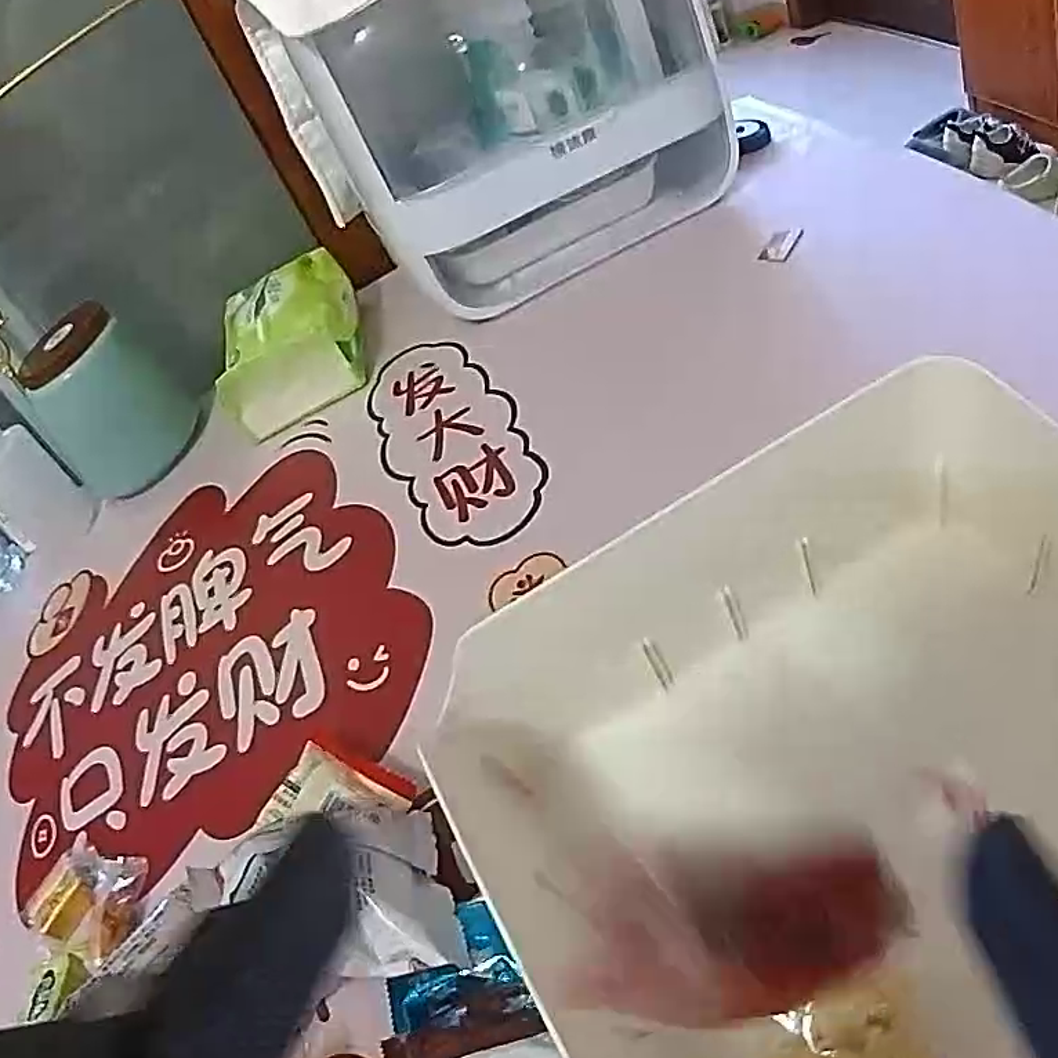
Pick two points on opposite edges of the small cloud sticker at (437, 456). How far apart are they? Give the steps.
Physical size ≈ 8.5 cm
Edges: (390, 480), (518, 416)
Apparent size = sqrt((518 - 390)^2 + (480 - 416)^2) = 143 px
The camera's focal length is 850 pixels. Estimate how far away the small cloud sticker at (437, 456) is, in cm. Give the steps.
Depth = focal length * physical size / apparent size = 850 * 8.5 / 143 = 50.5 cm
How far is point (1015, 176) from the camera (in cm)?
166.0
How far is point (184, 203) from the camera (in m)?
0.566
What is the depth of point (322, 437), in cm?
54.0
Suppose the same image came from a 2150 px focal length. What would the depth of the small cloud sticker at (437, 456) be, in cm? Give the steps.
Depth = focal length * physical size / apparent size = 2150 * 8.5 / 143 = 127.8 cm
